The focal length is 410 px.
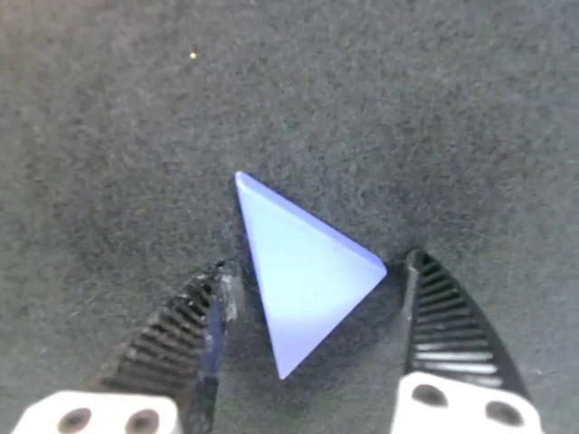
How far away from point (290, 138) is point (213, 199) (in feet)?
0.092

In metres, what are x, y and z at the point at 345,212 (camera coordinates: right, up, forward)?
(0.018, -0.001, 0.122)

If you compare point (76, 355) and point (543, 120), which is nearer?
point (543, 120)

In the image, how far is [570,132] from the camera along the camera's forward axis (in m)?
0.116

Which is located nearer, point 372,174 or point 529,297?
point 372,174

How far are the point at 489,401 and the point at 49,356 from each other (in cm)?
13.4

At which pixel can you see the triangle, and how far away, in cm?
[298, 262], 12.2 cm

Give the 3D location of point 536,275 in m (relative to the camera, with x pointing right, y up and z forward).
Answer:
(0.086, -0.022, 0.140)

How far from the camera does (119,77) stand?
3.91 inches

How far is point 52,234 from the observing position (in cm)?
11.8

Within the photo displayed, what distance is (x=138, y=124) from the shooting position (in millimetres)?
105

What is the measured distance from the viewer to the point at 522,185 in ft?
0.404

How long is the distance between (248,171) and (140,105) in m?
0.032

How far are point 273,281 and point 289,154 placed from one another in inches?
1.54

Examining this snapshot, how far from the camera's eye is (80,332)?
135 millimetres

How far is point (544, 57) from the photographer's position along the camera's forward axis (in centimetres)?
10.6

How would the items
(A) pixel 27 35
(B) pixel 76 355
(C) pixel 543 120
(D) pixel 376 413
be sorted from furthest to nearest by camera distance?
1. (D) pixel 376 413
2. (B) pixel 76 355
3. (C) pixel 543 120
4. (A) pixel 27 35

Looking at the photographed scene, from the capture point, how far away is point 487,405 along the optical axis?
0.244ft
